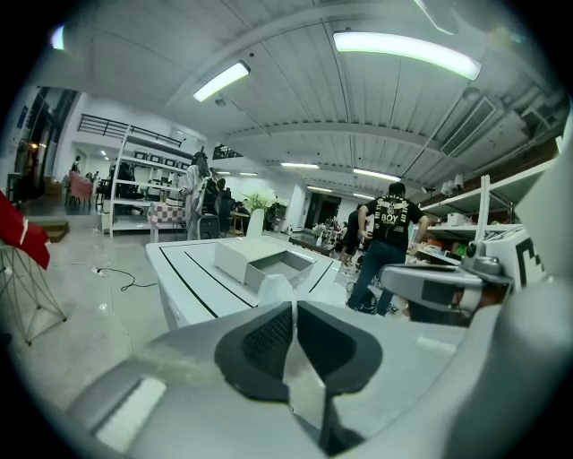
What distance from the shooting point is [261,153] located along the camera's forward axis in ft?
13.151

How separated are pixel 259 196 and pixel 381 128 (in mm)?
2384

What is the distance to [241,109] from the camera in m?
1.853

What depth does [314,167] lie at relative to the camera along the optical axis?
3.281m

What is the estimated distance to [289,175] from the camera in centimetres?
461.1

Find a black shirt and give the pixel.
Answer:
[387, 236]

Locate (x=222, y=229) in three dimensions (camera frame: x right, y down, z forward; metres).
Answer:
(-1.168, -0.041, 2.231)

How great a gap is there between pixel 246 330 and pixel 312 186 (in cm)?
492.2

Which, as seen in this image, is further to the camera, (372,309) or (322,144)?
(322,144)

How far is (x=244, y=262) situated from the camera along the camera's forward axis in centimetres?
33.0

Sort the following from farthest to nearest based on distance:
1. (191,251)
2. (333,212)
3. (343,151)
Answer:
(333,212) > (343,151) > (191,251)

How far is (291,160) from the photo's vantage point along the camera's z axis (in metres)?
4.048

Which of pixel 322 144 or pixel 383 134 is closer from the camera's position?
pixel 383 134

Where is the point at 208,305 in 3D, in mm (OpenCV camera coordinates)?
(-161, 147, 226)

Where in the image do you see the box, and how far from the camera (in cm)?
(268, 263), 46.3 cm

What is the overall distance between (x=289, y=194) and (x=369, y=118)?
134.68 inches

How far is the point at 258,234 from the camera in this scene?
0.637 meters

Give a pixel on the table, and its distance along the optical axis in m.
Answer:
(193, 280), 0.282 m

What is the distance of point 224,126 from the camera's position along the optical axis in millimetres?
2716

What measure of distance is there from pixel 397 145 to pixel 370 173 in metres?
0.841
